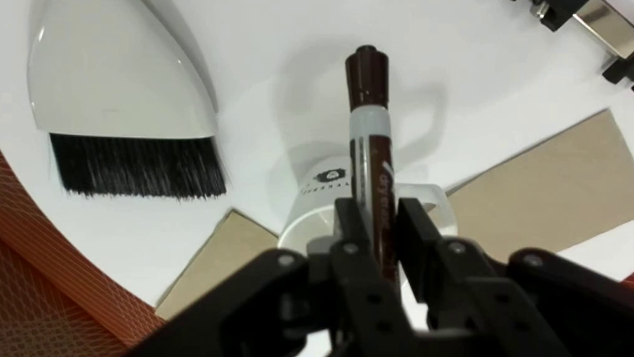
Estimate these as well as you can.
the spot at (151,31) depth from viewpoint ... 30.9 cm
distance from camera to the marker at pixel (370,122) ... 17.3 cm
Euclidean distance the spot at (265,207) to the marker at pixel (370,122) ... 24.5 cm
